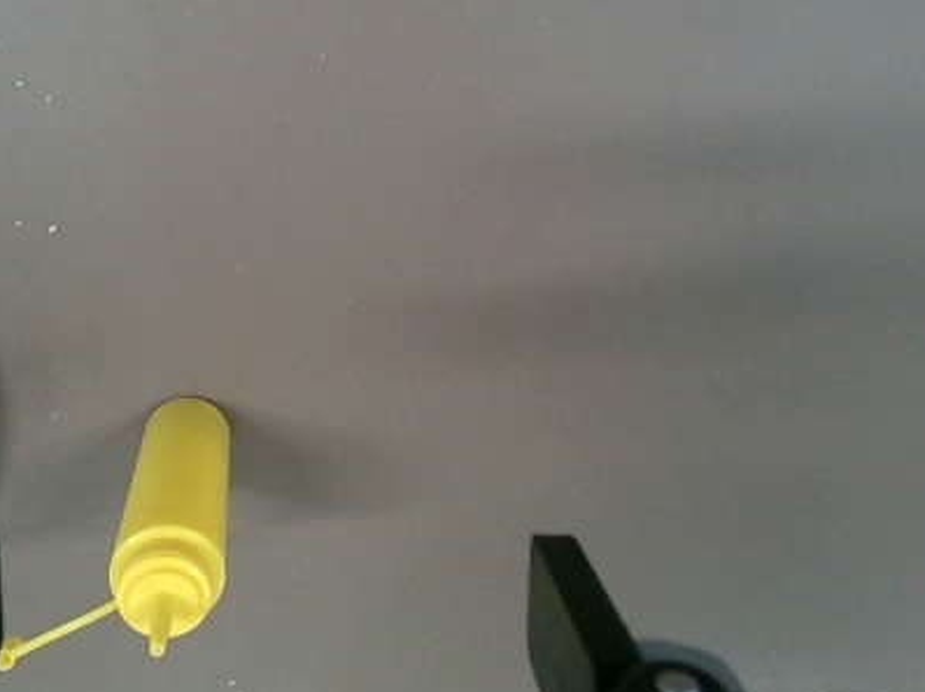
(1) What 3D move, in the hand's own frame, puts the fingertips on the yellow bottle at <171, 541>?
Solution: 53mm to the left / 90mm down / 190mm forward
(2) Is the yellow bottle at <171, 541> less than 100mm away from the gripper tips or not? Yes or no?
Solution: no
